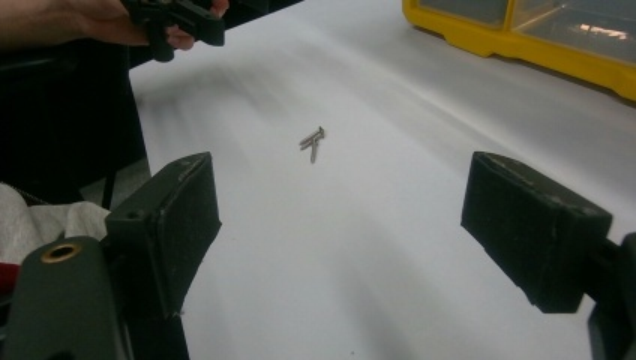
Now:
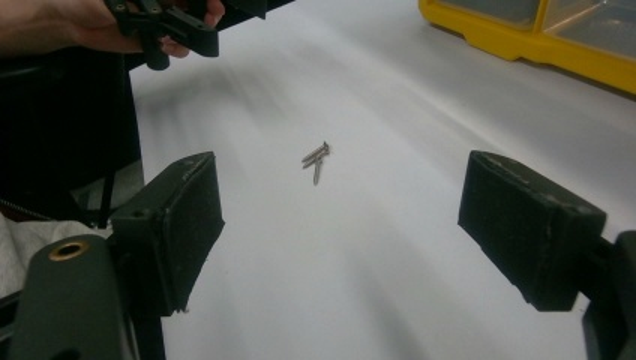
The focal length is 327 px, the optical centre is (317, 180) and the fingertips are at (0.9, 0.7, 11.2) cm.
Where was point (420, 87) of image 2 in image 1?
[406, 80]
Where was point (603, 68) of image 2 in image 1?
[564, 60]
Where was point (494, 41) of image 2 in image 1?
[470, 39]
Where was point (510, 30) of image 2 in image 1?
[483, 29]
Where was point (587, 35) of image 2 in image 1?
[550, 33]
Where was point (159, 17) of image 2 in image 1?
[169, 7]
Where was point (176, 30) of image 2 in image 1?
[185, 20]
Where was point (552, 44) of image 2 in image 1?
[520, 41]
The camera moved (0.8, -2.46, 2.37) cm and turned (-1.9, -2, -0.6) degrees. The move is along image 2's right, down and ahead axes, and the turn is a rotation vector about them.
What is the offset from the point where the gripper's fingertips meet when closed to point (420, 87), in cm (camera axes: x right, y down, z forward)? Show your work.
In image 1: (406, 80)
Lens distortion: small
Without the rotation = (406, 80) rotated by (1.9, 2, 0.6) degrees = (421, 68)
Shift in y = 68 − 87 = -19 px
Pixels from centre = 68 − 180 = -112 px
Depth = (focal length × move down − pixels from centre × move ahead) ÷ shift = (327 × (-2.46) − (-112) × 2.37) ÷ (-19) = (-804.42 − (-265.44)) ÷ (-19) = -538.98 ÷ (-19) = 28.4 cm
Right of the camera = (x − centre x) × depth ÷ focal length = (420 − 317) × 28.4 ÷ 327 = 8.9 cm
Down from the camera = (y − centre y) × depth ÷ focal length = (87 − 180) × 28.4 ÷ 327 = -8.1 cm
From the fingertips = (right, down, depth) − fingertips = (8.9, -8.1, 28.4) − (0.9, 0.7, 11.2) = (8.0, -8.8, 17.2) cm
Between the fingers? no
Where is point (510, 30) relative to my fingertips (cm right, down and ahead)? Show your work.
In image 1: (483, 29)
Lens distortion: small, but there's too little parallax to triangulate reliably
Depth by eye ≈ 27.2 cm
Right of the camera ≈ 16.2 cm
Down from the camera ≈ -12.6 cm
From the fingertips = (right, down, depth) − fingertips = (16.2, -12.6, 27.2) − (0.9, 0.7, 11.2) = (15.3, -13.3, 16.0) cm
Between the fingers? no
